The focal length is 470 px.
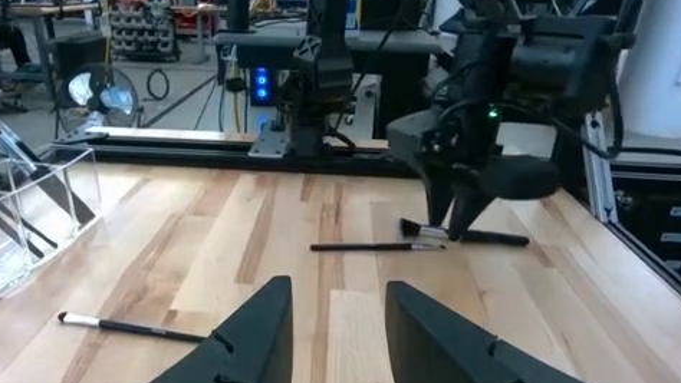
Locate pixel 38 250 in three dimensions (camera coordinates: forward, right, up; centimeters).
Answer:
(41.9, -29.0, -5.6)

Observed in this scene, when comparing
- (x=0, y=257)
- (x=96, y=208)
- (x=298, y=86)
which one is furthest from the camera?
(x=298, y=86)

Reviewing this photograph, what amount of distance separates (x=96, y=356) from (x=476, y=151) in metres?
0.355

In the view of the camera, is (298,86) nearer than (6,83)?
Yes

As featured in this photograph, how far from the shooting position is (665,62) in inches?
144.64

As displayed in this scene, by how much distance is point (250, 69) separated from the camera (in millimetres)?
965

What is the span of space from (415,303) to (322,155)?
1.933 feet

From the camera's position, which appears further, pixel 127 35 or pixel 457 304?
pixel 127 35

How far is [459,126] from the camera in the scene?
1.420 ft

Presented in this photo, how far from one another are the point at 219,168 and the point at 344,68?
0.731ft

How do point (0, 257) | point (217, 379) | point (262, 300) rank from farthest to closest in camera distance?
point (0, 257) → point (262, 300) → point (217, 379)

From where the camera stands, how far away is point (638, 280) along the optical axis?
462 millimetres

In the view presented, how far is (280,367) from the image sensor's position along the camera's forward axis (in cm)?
7.9

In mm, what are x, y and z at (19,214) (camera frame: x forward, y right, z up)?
(401, -294, -21)

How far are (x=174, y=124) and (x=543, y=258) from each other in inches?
114.74

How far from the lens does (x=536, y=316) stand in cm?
39.6

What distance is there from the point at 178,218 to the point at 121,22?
425.0 cm

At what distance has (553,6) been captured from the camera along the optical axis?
43.2 cm

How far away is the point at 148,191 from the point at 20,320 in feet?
0.840

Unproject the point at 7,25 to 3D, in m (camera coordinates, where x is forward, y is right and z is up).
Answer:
(3.515, -2.625, 1.320)

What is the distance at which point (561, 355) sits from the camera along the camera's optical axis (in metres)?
0.355

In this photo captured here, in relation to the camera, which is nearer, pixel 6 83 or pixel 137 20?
pixel 6 83

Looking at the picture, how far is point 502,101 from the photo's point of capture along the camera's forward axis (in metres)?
0.439
